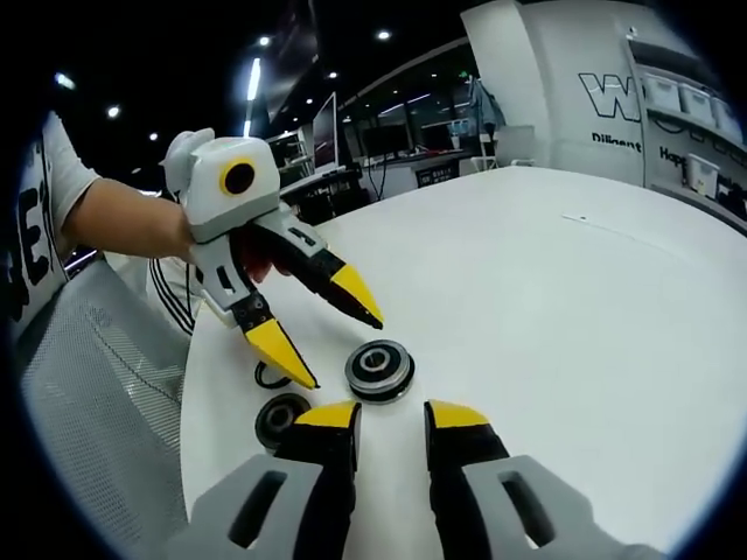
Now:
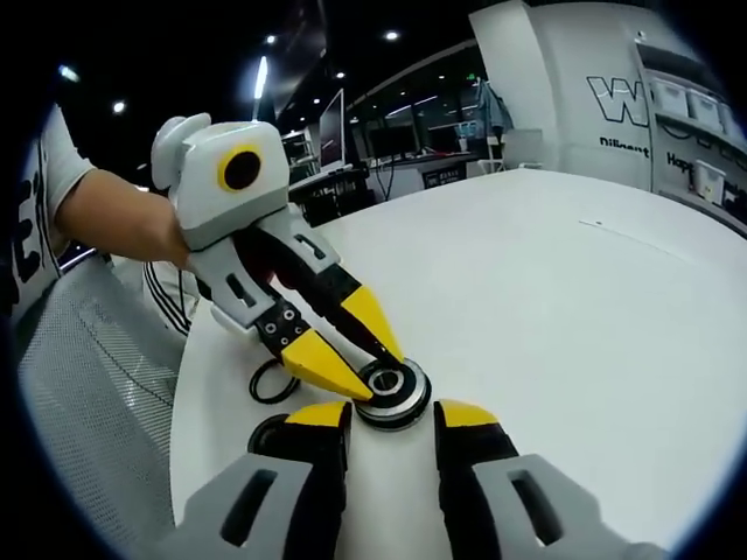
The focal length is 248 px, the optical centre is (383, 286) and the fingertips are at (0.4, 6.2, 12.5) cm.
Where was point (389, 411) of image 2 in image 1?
[375, 385]
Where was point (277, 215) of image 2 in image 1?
[270, 214]
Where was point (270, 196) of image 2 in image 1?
[263, 199]
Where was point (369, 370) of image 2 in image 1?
[362, 350]
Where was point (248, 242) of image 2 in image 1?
[247, 236]
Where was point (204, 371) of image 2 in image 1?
[209, 365]
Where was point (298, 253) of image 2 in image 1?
[292, 242]
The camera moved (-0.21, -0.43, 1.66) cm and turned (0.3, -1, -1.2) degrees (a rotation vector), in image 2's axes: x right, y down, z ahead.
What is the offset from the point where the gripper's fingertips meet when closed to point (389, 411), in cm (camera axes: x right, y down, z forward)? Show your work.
In image 1: (375, 385)
Lens distortion: too large to triangulate
Depth ≈ 11.0 cm
Right of the camera ≈ 0.3 cm
Down from the camera ≈ 6.1 cm
Offset = (right, down, depth) - fingertips = (0.3, 6.1, 11.0) - (0.4, 6.2, 12.5) = (-0.1, -0.1, -1.5) cm
Would the fingertips close on that exact spot? yes
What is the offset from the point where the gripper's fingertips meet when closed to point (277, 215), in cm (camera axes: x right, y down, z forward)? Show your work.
In image 1: (270, 214)
Lens distortion: small
With the camera's turn undone = (270, 214) rotated by (-0.3, 1, 1.2) degrees = (277, 214)
Shift in y = 214 - 215 = -1 px, too small to triangulate
Depth ≈ 15.4 cm
Right of the camera ≈ -7.3 cm
Down from the camera ≈ -4.9 cm
Offset = (right, down, depth) - fingertips = (-7.3, -4.9, 15.4) - (0.4, 6.2, 12.5) = (-7.7, -11.1, 2.9) cm
Would the fingertips close on that exact spot? no
